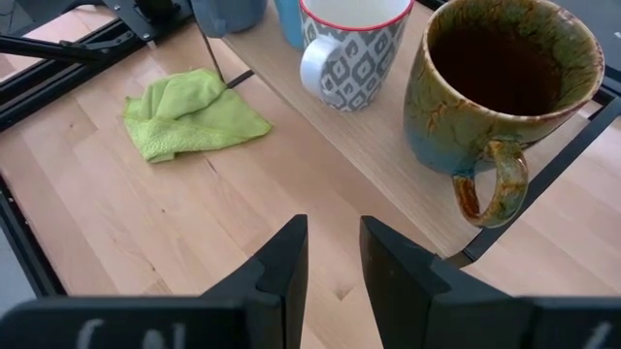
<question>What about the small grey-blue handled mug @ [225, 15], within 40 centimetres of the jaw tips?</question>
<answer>Yes.</answer>
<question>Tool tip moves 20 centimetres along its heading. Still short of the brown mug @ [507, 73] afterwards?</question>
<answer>No.</answer>
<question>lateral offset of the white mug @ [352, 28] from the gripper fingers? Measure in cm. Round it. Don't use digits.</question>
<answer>Right: two centimetres.</answer>
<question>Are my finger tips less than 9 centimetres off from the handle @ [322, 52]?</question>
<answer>No.</answer>
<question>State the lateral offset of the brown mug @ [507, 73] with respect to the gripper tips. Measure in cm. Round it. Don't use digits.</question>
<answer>Right: thirteen centimetres.</answer>
